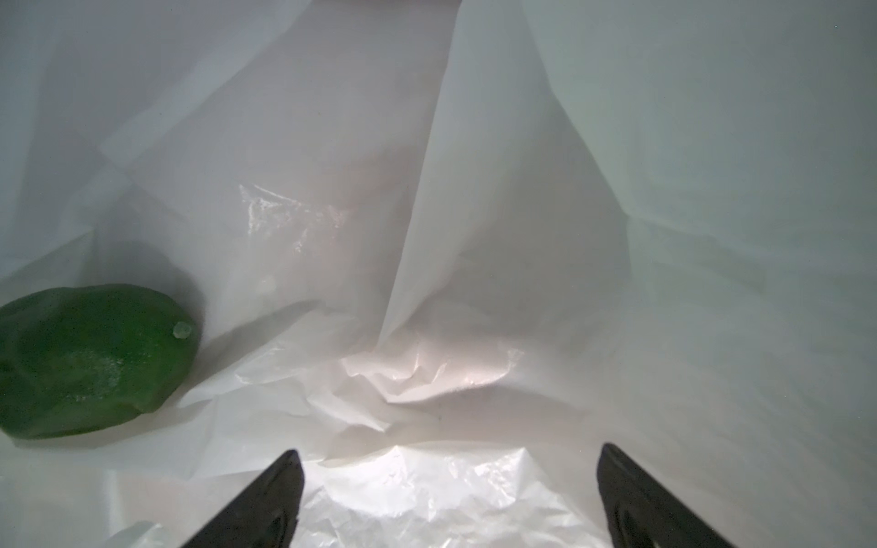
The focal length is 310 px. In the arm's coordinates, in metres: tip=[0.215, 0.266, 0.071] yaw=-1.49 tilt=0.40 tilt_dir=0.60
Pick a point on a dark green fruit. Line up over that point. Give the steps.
Dark green fruit: at (90, 361)
Spot straight below the gripper: (466, 380)
Gap right in the picture ≈ -0.162 m
Gap up in the picture ≈ 0.015 m
Picture right, in the arm's axes = (cos(yaw), sin(yaw)) = (cos(-1.49), sin(-1.49)) = (0.081, -0.997)
Picture up, in the arm's axes = (-sin(yaw), cos(yaw)) = (0.997, 0.081)
Move = gap right * picture right + gap up * picture up = -0.162 * (0.081, -0.997) + 0.015 * (0.997, 0.081) = (0.002, 0.163) m
New position = tip + move = (0.215, 0.266) + (0.002, 0.163) = (0.217, 0.429) m
Length of the move = sqrt(0.002^2 + 0.163^2) = 0.163 m
Lined up before moving (within 0.02 m)? 0.163 >= 0.02, so no
